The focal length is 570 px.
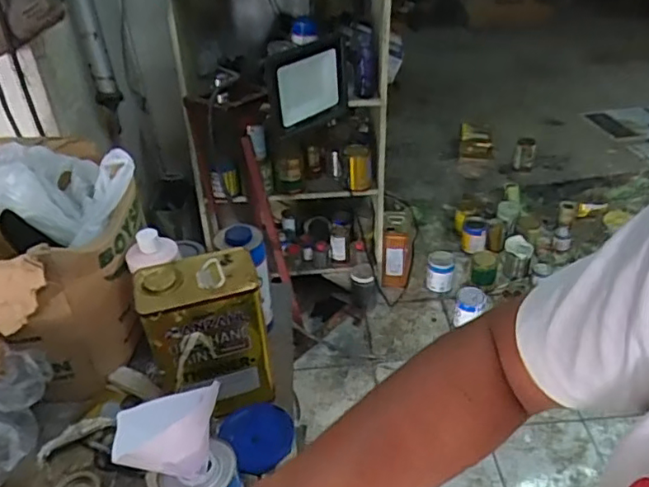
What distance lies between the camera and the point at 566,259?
2.348 metres

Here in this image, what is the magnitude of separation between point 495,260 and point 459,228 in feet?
1.107

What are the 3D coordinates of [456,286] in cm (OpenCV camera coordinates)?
(52.5, 16.9, 225.7)

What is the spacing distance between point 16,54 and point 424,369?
1121 millimetres

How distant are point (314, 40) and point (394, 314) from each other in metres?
1.008

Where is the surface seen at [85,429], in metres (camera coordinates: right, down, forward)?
(-0.364, 0.284, 0.904)

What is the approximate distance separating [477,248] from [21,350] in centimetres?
195.3

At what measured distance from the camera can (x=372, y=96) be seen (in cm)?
188.5

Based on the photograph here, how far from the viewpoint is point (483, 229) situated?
2.534 m

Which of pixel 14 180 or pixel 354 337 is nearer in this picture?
pixel 14 180

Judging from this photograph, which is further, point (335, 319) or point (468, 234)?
point (468, 234)

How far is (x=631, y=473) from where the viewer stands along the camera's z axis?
281 mm

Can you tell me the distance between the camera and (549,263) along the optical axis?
2265 mm

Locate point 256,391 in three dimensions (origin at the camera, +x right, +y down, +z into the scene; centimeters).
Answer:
(-10.8, 23.9, 93.9)

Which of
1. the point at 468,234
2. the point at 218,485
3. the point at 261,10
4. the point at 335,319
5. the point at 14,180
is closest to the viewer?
the point at 218,485

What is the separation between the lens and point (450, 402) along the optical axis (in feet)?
1.293

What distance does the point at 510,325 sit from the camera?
0.418 m

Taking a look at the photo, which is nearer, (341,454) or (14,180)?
(341,454)

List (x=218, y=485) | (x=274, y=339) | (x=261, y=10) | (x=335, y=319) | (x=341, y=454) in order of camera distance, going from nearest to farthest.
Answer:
(x=341, y=454) → (x=218, y=485) → (x=274, y=339) → (x=261, y=10) → (x=335, y=319)

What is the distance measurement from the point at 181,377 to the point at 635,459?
2.268 feet

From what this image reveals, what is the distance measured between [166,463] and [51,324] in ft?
1.273

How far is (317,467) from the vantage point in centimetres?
36.4

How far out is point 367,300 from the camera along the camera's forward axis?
84.87 inches
